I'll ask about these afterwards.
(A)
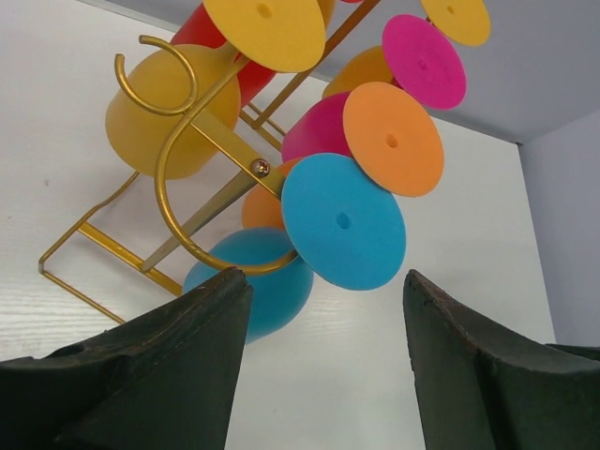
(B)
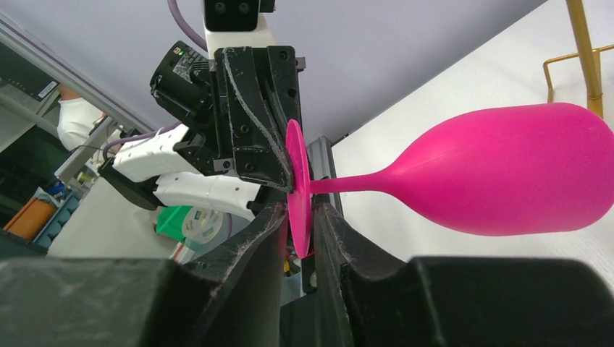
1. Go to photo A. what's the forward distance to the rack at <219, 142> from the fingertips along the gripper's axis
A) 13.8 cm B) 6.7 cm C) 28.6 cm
B
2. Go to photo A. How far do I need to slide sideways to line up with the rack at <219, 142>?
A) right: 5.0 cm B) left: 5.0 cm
B
